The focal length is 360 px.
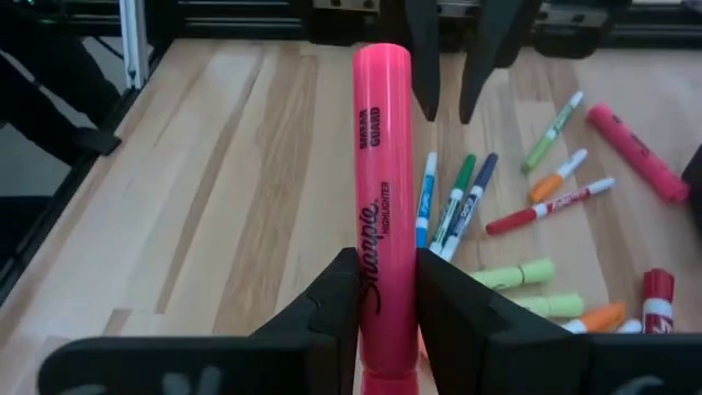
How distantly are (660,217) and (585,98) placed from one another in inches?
6.22

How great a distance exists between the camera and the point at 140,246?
1.049 feet

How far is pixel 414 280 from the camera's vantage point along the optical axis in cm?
9.9

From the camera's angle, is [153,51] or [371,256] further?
[153,51]

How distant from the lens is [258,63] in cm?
46.2

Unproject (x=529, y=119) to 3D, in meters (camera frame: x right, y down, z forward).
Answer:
(0.193, -0.087, 0.386)

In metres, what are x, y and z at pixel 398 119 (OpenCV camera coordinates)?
(0.013, -0.023, 0.102)

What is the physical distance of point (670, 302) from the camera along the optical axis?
10.19 inches

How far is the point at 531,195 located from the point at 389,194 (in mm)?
272

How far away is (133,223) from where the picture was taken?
1.093 feet

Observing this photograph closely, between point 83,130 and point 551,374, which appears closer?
point 551,374

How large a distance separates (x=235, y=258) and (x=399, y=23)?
0.743ft

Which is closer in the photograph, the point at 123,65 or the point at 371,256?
the point at 371,256

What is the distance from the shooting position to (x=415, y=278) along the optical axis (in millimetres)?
99

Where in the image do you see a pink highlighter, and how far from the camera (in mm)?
(383, 175), 99 mm

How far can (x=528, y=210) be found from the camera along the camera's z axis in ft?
1.02

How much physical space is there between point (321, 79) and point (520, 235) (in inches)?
11.29

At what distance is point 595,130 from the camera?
373 millimetres
